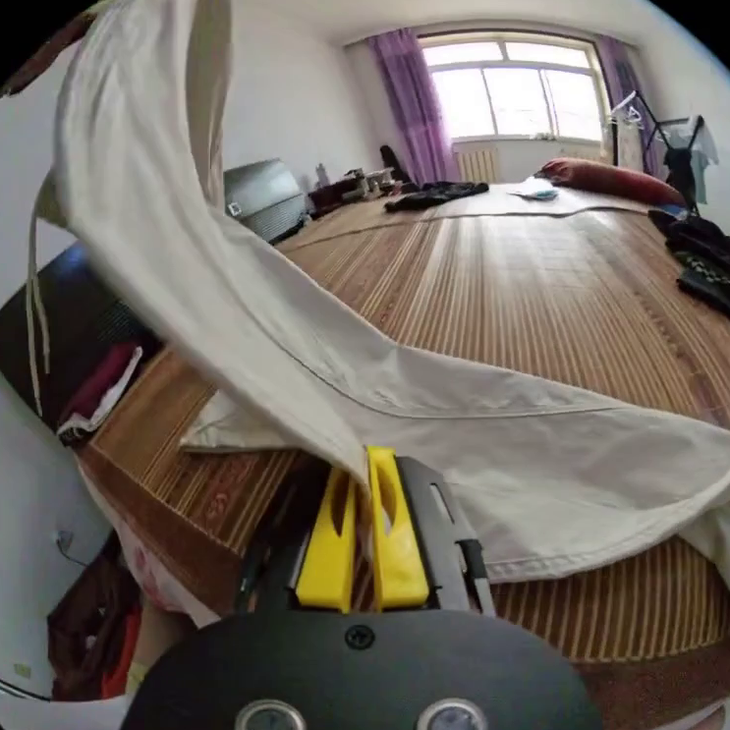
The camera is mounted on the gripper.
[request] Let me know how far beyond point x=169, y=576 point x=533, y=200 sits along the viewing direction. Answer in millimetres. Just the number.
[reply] 674
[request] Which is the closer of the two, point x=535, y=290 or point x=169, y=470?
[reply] point x=169, y=470
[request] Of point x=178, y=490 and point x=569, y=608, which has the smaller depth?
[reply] point x=569, y=608
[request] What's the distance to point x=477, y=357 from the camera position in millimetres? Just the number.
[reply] 316
